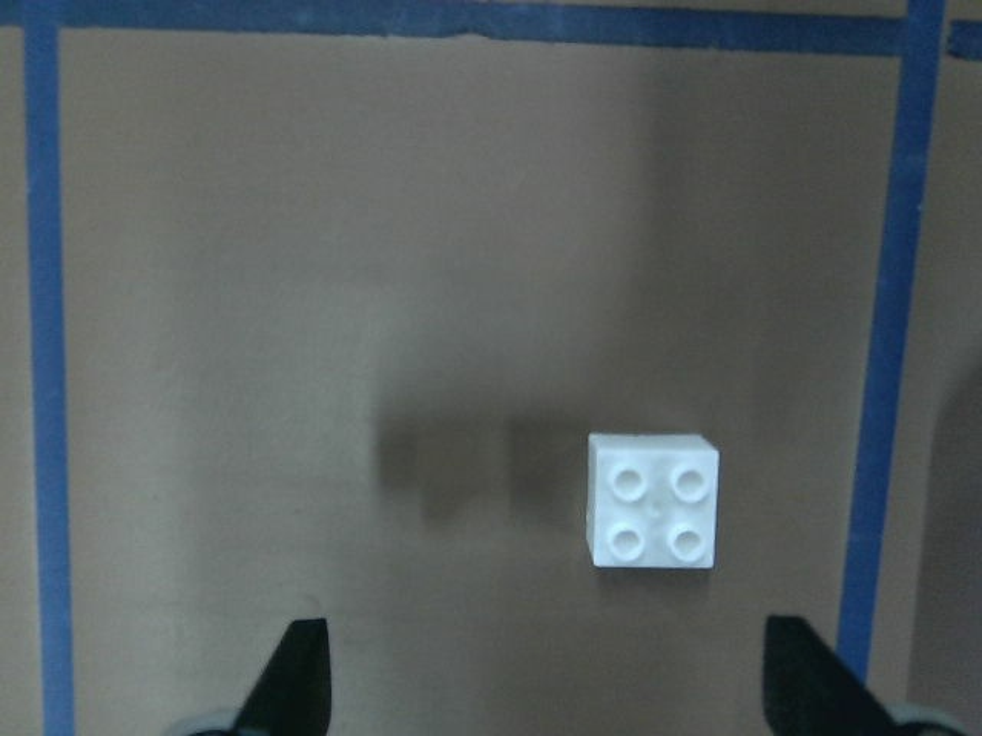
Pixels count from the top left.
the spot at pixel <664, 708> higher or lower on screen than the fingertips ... lower
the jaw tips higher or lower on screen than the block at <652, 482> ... lower
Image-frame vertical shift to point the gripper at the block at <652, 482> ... up
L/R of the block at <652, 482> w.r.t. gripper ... right
